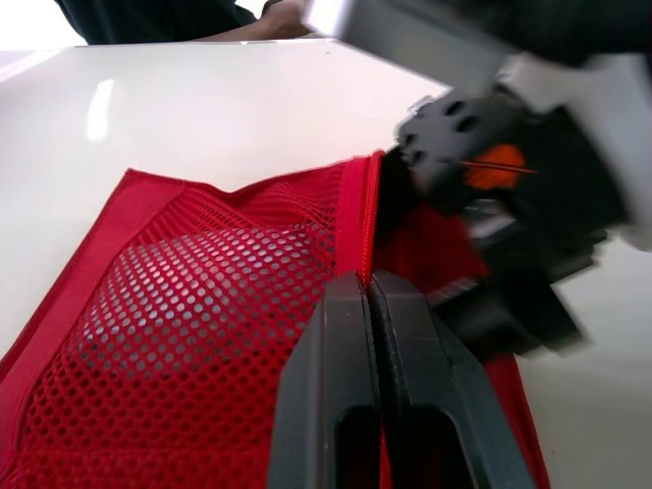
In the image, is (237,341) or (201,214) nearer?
(237,341)

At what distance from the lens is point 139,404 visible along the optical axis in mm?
116

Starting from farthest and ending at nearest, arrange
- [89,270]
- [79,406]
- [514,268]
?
[89,270], [79,406], [514,268]

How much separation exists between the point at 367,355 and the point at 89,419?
9.9 cm

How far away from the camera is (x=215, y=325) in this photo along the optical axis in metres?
0.128

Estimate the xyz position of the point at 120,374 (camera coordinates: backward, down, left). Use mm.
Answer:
(-125, 40, 66)

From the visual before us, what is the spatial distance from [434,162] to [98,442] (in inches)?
4.70

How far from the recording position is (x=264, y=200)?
0.187 m

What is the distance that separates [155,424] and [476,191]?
0.106m

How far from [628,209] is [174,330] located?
128 mm

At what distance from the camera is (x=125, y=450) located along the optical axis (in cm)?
10.9

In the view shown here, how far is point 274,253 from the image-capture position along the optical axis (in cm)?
14.4

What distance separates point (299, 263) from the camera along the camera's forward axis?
5.34 inches

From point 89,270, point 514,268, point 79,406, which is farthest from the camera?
point 89,270

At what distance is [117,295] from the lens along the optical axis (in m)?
0.152

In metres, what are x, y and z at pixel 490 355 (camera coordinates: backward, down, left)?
(-0.097, 0.027, -0.040)

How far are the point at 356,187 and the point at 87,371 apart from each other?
0.347 feet

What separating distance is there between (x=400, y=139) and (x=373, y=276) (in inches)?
1.54

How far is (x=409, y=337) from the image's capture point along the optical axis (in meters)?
0.067

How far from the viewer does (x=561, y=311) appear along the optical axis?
0.093m

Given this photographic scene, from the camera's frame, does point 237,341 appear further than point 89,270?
No

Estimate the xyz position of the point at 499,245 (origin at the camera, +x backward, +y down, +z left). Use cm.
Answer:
(-9.1, 0.0, -3.9)

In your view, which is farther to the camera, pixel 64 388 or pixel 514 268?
pixel 64 388
